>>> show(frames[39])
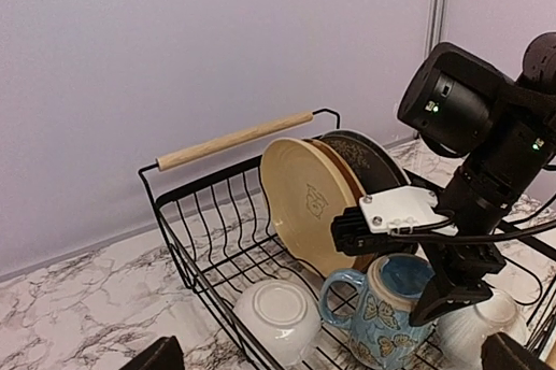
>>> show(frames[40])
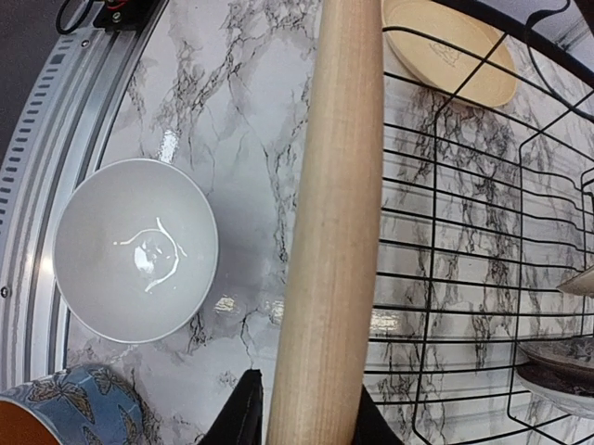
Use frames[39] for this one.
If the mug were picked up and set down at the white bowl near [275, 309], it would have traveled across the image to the left.
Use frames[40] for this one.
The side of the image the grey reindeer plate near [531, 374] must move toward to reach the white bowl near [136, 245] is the left.
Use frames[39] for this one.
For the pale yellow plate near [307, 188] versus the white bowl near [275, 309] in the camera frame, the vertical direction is up.
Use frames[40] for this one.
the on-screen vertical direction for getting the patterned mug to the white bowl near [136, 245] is up
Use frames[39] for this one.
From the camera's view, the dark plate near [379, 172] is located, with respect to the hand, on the right.
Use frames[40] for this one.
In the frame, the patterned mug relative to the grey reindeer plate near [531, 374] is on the left.
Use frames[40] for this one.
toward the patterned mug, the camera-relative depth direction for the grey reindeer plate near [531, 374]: closer
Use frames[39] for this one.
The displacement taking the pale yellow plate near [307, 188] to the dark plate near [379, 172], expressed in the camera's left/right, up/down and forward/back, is 9.0 centimeters to the right, 2.2 centimeters up and 5.5 centimeters back.
